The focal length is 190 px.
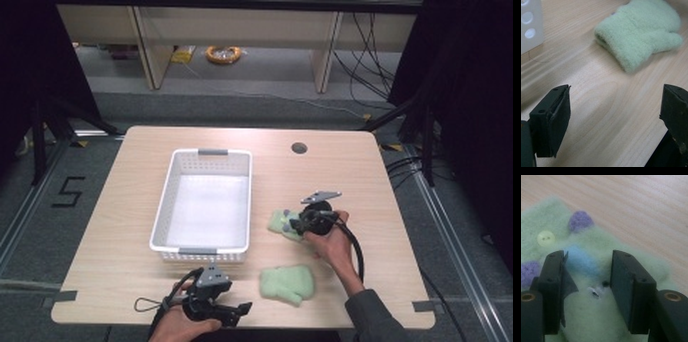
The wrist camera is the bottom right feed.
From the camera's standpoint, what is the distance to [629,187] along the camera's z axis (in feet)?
0.532

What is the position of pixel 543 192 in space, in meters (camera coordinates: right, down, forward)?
(-0.050, -0.054, 0.149)

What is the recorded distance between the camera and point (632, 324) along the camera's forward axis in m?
0.076

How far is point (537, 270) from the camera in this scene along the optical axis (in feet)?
0.300

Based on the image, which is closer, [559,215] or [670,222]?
[559,215]

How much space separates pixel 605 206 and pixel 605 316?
0.307 feet

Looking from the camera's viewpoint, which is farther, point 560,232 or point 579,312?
point 560,232

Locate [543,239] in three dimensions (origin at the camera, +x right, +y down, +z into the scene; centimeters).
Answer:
(-3.7, -1.2, 10.9)

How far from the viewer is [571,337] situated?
0.078 m

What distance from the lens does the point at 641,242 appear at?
5.59 inches

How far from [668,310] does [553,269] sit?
44 millimetres

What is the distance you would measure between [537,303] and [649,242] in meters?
0.101

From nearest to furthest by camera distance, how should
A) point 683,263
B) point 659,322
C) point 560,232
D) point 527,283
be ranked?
point 659,322, point 527,283, point 560,232, point 683,263

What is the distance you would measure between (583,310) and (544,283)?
0.024 m

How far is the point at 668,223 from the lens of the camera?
152mm

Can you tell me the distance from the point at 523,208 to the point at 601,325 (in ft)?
0.356

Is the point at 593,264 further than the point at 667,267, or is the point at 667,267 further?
the point at 667,267

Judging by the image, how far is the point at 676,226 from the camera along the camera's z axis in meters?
0.152

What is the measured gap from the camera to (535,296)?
0.214ft

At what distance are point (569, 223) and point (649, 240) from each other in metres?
0.062

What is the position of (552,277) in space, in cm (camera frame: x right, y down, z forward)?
(-2.0, 0.7, 7.1)

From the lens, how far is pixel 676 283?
133 millimetres

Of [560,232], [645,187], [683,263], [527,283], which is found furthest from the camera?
[645,187]
